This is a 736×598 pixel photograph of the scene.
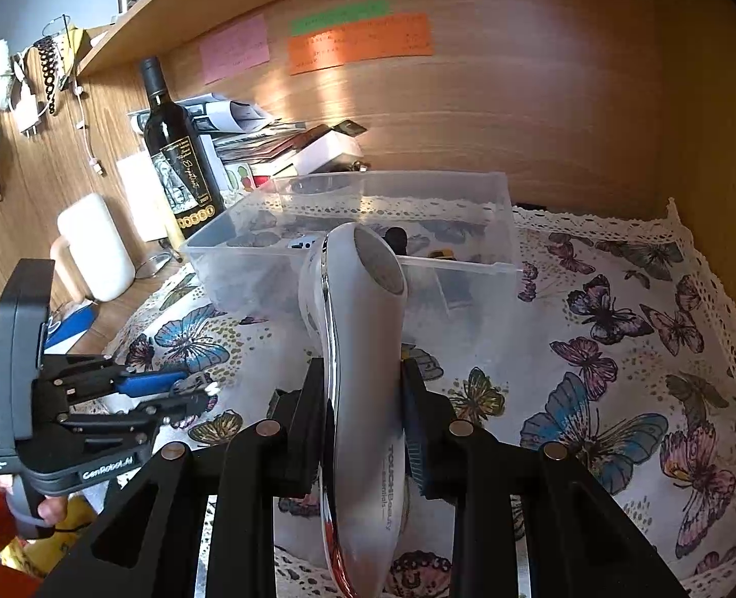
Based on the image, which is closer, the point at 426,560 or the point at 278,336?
the point at 426,560

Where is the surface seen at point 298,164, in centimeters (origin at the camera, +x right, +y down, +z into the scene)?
(-9.0, -17.6, 37.7)

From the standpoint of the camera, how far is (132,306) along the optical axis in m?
0.325

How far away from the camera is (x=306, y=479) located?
64 millimetres

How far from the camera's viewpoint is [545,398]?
162mm

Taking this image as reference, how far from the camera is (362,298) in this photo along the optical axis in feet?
0.336

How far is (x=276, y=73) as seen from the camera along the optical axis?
36.6 centimetres

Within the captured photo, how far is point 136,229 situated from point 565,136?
65.3 cm

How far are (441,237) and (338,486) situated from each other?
27.6cm

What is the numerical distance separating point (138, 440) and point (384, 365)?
145mm

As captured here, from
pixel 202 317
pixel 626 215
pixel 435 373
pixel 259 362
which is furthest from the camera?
pixel 626 215

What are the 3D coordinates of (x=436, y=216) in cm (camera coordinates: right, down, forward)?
(8.0, -9.5, 35.0)

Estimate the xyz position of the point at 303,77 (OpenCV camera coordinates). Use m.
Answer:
(-0.092, -0.317, 0.362)

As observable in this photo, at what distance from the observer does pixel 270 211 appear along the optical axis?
38.5 centimetres

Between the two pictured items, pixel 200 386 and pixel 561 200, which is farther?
pixel 561 200

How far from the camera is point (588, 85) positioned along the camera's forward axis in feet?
0.789

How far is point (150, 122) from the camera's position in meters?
0.274

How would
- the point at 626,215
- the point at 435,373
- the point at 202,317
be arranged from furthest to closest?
the point at 626,215
the point at 202,317
the point at 435,373

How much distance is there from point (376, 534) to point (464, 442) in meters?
0.049

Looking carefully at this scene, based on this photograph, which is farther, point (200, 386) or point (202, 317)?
point (202, 317)

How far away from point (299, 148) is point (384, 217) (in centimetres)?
14.2

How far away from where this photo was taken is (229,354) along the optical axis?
9.06 inches
